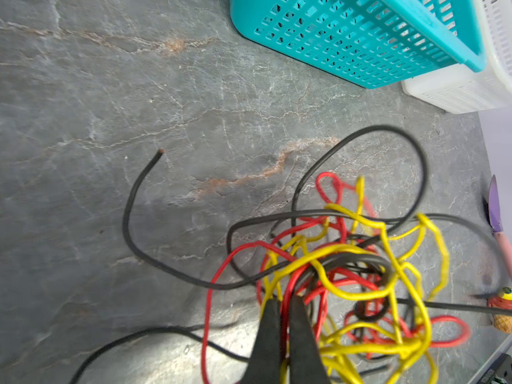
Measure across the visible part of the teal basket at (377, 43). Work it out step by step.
Physical size ≈ 21.8 cm
Edge pixels: (261, 44), (483, 44)
Size in pixels = 483 - 261 = 222 px
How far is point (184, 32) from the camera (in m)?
0.164
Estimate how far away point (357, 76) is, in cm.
24.4
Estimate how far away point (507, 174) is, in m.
0.514
